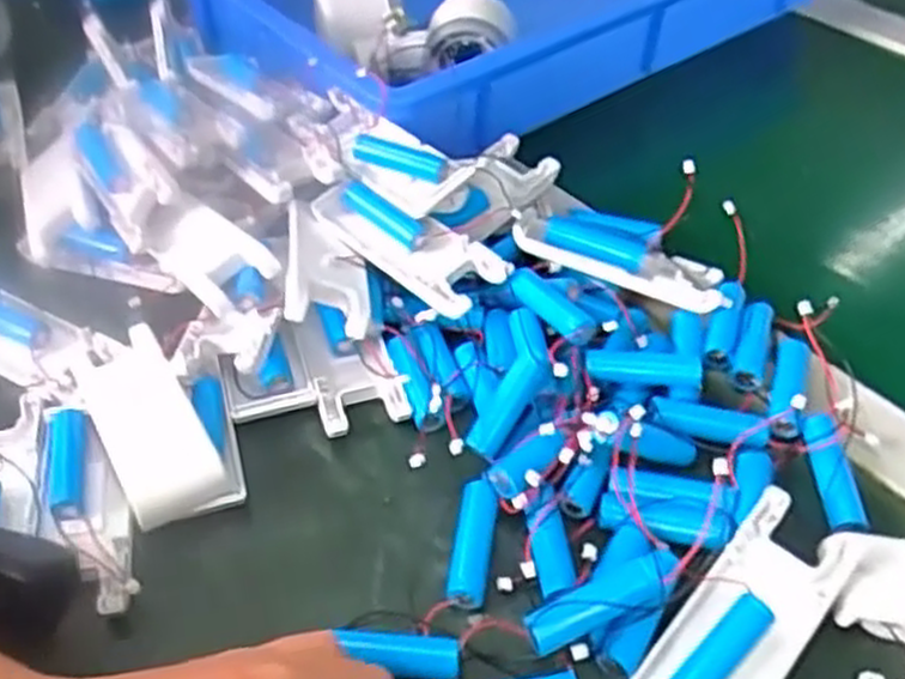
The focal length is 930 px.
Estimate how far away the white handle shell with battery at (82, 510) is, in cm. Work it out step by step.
Opposite edges: (42, 414), (129, 607)
True size ≈ 8.8 cm
Size in the image = sqrt((129 - 42)^2 + (607 - 414)^2) = 212 px
Depth = focal length * true size / size in the image = 930 * 8.8 / 212 = 38.6 cm
